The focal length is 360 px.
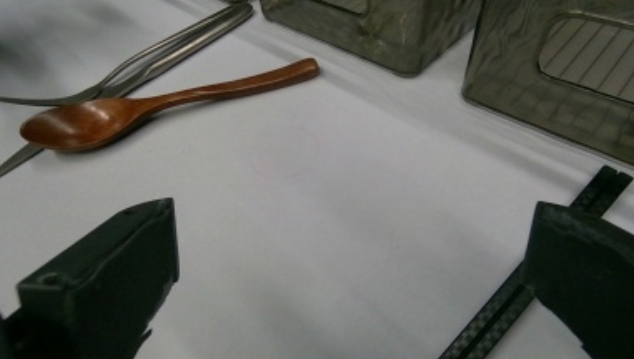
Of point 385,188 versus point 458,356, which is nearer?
point 458,356

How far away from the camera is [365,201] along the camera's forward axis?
17.4 centimetres

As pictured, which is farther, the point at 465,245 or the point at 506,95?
the point at 506,95

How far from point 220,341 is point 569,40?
269mm

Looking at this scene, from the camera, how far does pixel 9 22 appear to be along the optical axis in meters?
0.354

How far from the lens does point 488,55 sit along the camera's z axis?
7.34 inches

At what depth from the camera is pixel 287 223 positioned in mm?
172

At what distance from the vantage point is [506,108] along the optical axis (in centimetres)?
19.7

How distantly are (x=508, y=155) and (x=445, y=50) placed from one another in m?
0.097

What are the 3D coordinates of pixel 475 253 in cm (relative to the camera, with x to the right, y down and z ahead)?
(6.6, 3.1, 15.1)

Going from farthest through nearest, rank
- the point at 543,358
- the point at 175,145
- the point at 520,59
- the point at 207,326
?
the point at 175,145 → the point at 520,59 → the point at 207,326 → the point at 543,358

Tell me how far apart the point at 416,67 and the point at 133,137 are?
182 mm

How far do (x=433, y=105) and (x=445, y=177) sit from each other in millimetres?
54

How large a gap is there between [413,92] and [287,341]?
15.8 centimetres

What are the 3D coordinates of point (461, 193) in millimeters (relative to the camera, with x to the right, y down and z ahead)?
(68, 7, 170)

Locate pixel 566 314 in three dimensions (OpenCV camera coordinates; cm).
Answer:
(5.2, 2.8, 7.5)

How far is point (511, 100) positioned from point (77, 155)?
0.254 metres

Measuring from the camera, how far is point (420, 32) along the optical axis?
0.209 metres

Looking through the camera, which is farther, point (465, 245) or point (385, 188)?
point (385, 188)

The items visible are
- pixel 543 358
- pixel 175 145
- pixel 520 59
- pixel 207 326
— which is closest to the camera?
pixel 543 358

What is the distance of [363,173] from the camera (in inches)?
7.29

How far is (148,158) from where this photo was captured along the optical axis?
0.211 metres

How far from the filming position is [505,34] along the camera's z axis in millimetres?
174
